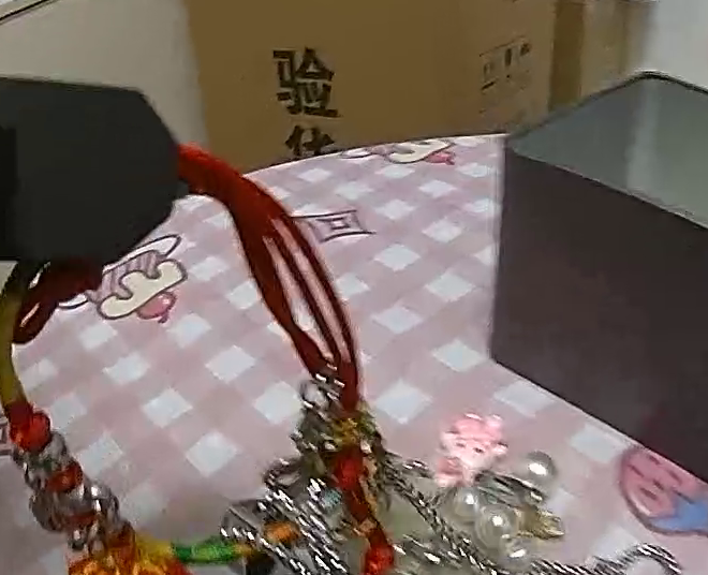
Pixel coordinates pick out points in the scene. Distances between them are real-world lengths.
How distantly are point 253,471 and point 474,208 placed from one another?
0.466 feet

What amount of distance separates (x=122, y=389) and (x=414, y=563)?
4.18 inches

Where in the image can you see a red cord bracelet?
[294,259]

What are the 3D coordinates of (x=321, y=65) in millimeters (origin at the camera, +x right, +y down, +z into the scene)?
(-46, -293, 840)

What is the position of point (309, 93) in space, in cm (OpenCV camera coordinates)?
(-6.2, -26.5, 87.7)

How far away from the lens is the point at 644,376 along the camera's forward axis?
0.149 metres

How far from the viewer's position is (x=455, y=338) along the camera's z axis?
197 millimetres

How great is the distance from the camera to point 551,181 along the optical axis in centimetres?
14.6

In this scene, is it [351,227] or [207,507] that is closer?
[207,507]

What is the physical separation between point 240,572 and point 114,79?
89.1 centimetres

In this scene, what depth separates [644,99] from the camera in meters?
0.202

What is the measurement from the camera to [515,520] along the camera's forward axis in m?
0.143

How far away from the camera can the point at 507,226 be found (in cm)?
16.3

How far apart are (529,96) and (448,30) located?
0.259m

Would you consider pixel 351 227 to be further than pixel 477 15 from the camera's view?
No

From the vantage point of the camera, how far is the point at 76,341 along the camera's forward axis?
0.694 ft

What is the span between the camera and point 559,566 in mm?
133

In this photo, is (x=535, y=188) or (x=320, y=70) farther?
(x=320, y=70)
